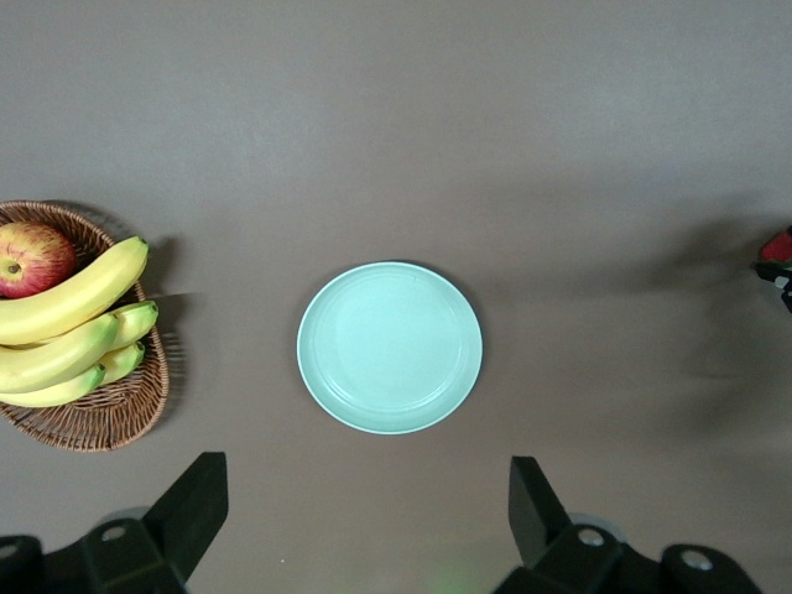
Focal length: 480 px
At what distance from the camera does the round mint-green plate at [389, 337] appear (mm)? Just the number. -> 534
